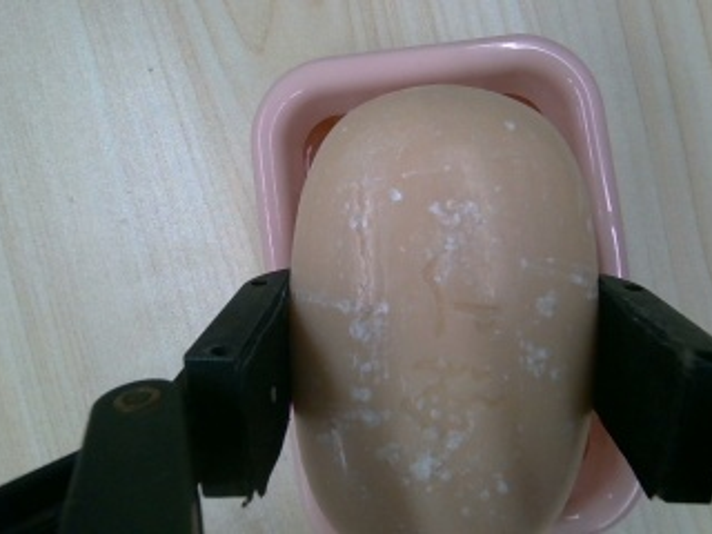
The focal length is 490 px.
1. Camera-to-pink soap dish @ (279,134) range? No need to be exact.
12 cm
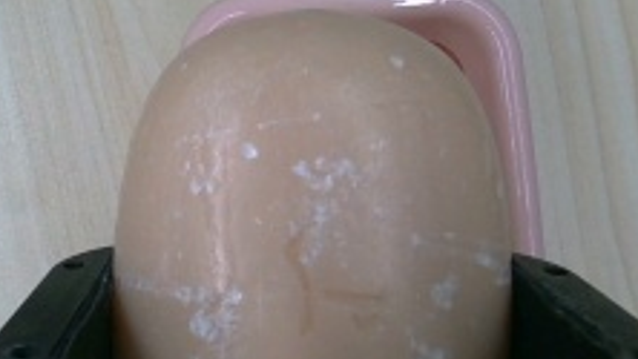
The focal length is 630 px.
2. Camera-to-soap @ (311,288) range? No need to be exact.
7 cm
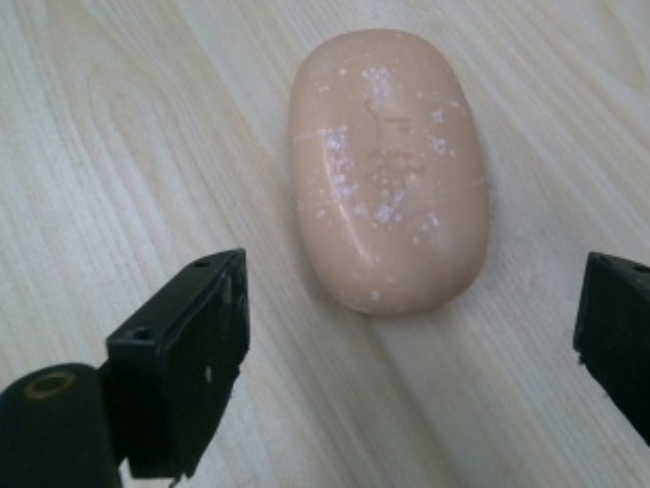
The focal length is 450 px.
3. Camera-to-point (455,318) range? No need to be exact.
15 cm
